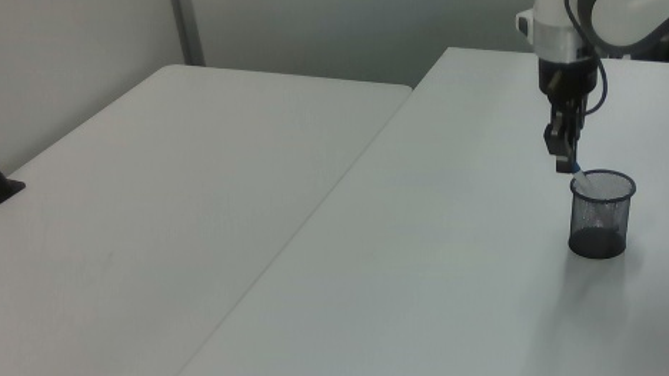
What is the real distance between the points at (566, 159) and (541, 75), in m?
0.129
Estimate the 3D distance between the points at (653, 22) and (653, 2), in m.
0.021
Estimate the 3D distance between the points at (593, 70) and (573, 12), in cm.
9.7
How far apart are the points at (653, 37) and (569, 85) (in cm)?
17.4
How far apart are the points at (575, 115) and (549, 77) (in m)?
0.068
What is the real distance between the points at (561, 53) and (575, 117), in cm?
10.6
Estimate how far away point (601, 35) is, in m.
0.939
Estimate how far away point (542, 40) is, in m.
1.068
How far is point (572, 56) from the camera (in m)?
1.063
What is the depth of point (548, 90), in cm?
111.6
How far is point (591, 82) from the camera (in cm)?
110.4
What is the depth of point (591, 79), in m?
1.102
